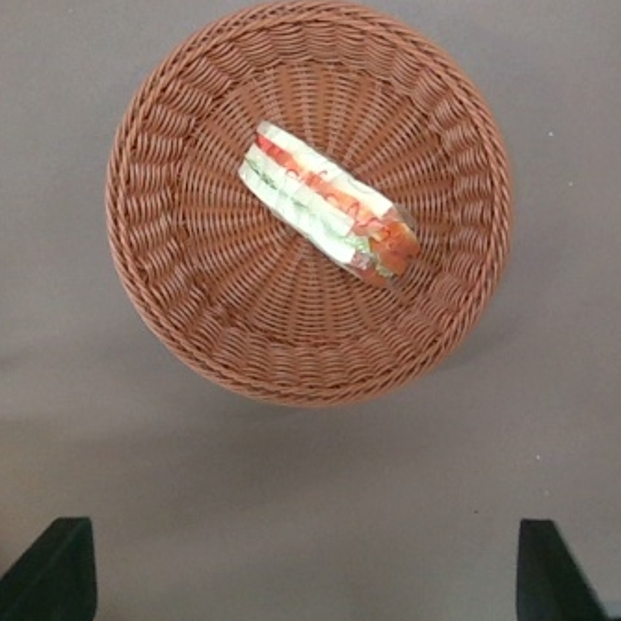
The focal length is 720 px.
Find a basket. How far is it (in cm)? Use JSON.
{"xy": [225, 285], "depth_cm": 57.3}
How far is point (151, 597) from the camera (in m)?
0.64
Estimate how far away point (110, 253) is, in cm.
57.6
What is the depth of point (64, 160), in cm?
55.9
